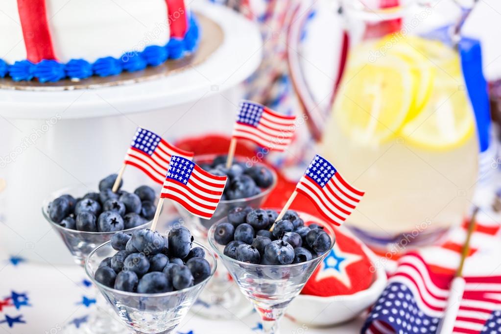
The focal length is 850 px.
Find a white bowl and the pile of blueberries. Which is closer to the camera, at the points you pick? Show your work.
White bowl: at (338, 303), depth ≈ 51.2 cm
Pile of blueberries: at (268, 243), depth ≈ 45.9 cm
Comparison: 45.9 < 51.2
Closer: pile of blueberries
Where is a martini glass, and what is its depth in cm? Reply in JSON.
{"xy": [222, 282], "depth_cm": 59.0}
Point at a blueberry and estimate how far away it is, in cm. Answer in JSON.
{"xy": [154, 283], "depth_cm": 42.9}
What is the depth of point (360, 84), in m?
0.59
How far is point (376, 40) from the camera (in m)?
0.59
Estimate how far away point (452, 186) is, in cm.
57.9
